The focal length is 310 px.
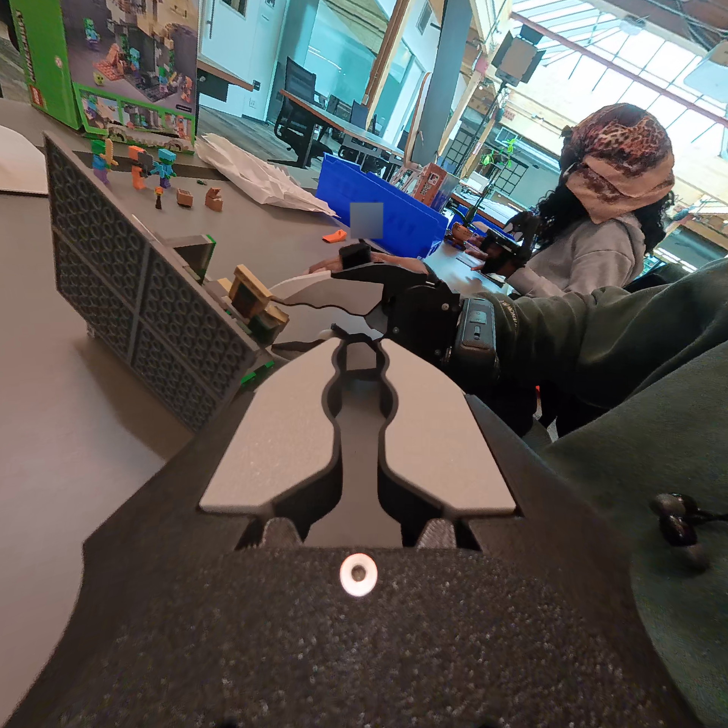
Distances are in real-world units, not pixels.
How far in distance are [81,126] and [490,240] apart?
894 millimetres

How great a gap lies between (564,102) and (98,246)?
7.10 meters

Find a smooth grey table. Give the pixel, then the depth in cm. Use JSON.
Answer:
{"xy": [59, 394], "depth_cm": 17.2}

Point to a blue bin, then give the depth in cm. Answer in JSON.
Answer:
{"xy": [402, 220], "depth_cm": 63.4}

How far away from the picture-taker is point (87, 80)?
401 millimetres

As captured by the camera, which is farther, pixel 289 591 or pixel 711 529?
pixel 711 529

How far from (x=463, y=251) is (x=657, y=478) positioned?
3.392ft

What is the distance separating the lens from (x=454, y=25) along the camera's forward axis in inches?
35.29

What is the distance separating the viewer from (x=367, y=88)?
172.99 inches

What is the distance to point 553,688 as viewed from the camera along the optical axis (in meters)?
0.04

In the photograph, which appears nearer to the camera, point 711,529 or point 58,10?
point 711,529

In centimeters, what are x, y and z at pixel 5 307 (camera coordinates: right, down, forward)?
(-23.0, -3.6, 19.6)

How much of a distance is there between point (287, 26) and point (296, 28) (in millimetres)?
157

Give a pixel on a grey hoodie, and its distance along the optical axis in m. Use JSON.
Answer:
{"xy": [583, 256], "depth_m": 0.856}

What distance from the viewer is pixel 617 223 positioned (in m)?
0.84

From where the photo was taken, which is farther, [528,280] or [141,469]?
[528,280]

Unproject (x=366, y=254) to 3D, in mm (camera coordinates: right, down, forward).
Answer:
(2, -90, 251)

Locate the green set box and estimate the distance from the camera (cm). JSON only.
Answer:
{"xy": [110, 67], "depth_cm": 41.4}

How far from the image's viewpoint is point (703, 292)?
0.28 meters

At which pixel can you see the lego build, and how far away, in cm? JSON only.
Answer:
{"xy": [157, 299], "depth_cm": 14.7}

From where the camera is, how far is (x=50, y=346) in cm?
19.0

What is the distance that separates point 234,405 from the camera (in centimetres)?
8.9
